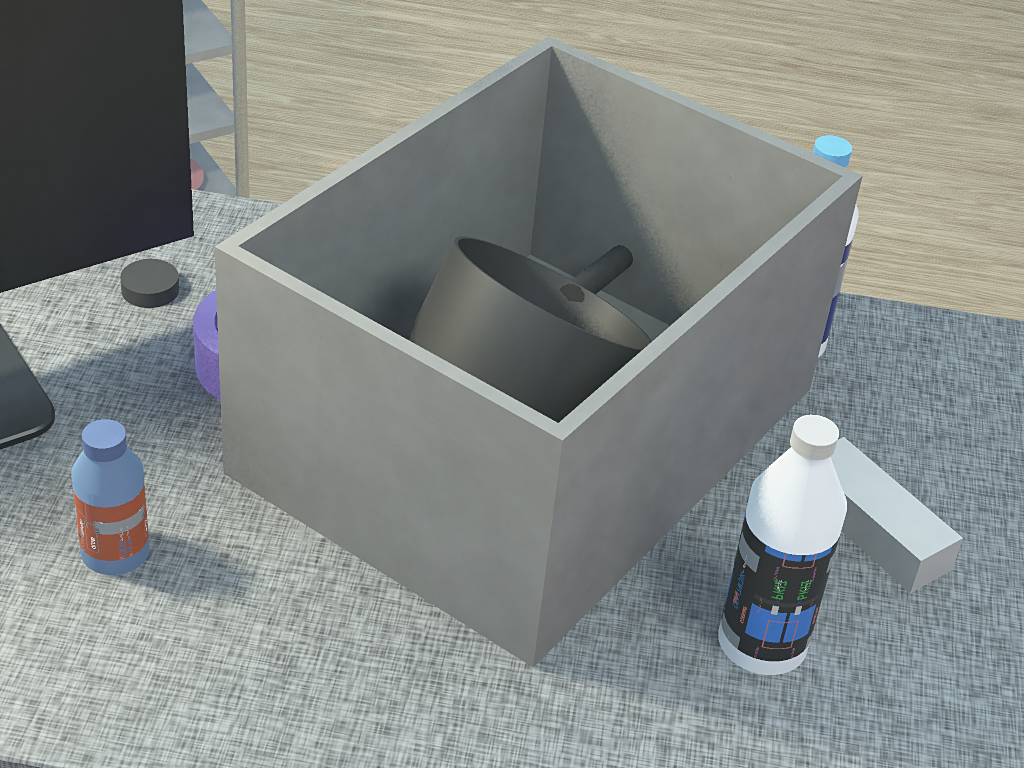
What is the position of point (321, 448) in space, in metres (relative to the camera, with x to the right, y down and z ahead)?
(-0.138, 0.047, 1.300)

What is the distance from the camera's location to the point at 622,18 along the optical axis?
3.754 meters

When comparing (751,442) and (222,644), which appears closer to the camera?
(222,644)

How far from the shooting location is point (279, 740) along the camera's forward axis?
1.211 metres

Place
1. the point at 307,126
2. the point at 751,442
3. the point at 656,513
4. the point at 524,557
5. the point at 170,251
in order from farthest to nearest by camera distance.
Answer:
1. the point at 307,126
2. the point at 170,251
3. the point at 751,442
4. the point at 656,513
5. the point at 524,557

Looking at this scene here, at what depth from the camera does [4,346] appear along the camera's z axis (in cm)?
147.7

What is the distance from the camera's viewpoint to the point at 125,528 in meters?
1.285

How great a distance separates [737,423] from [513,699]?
301mm

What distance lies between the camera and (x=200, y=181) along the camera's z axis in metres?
2.692

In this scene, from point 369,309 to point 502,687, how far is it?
348 millimetres

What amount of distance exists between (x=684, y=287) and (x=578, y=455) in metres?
0.413

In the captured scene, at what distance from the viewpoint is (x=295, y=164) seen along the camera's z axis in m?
3.260

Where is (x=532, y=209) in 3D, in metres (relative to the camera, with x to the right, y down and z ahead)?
(0.018, -0.156, 1.603)

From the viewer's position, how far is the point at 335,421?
4.174 ft

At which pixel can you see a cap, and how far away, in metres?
(149, 283), 1.544 metres

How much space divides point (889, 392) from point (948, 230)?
5.943 feet

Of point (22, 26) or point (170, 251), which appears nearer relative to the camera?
point (22, 26)

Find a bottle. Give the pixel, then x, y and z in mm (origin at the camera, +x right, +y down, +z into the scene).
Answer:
(110, 501), at (-282, 83, 1262)

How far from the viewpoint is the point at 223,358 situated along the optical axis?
131.9 cm
